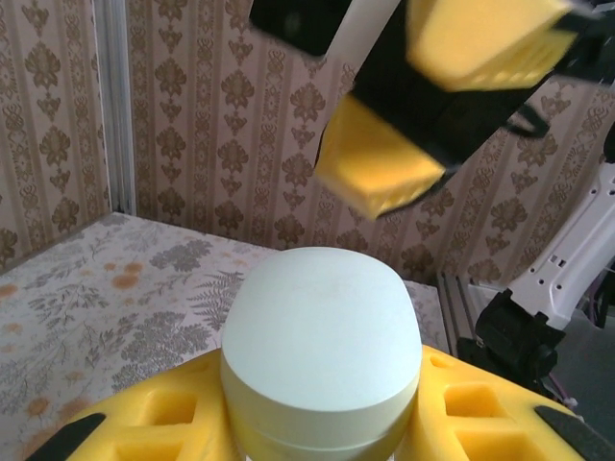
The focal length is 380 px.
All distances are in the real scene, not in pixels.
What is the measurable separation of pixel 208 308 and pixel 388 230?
0.398 meters

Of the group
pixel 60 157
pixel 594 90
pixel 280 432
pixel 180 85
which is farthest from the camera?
pixel 180 85

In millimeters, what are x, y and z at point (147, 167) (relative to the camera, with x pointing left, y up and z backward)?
(367, 143, -838)

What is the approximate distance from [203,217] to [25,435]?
0.543 meters

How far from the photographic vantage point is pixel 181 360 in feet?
1.588

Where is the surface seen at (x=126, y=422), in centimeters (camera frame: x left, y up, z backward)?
(3.0, -3.1, -6.0)

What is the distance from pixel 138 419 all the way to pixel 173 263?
0.653 metres

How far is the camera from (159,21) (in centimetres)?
70.3

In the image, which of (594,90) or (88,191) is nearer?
(594,90)

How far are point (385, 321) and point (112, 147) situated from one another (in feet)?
2.868

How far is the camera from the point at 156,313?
55.7 cm

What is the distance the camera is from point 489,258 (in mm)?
763

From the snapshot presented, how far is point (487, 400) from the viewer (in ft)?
0.220

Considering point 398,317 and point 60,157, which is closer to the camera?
point 398,317

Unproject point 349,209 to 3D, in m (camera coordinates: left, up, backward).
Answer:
(-0.080, 0.044, -0.780)

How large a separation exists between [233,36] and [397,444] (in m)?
0.753

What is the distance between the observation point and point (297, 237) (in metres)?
0.830

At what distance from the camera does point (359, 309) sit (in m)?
0.072

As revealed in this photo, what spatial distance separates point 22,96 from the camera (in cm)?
59.1

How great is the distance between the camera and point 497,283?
78.3 centimetres

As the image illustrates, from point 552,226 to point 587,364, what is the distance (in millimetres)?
252

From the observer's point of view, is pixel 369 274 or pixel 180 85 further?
pixel 180 85

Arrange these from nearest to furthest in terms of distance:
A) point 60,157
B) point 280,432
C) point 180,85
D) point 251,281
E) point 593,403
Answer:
1. point 280,432
2. point 251,281
3. point 593,403
4. point 60,157
5. point 180,85
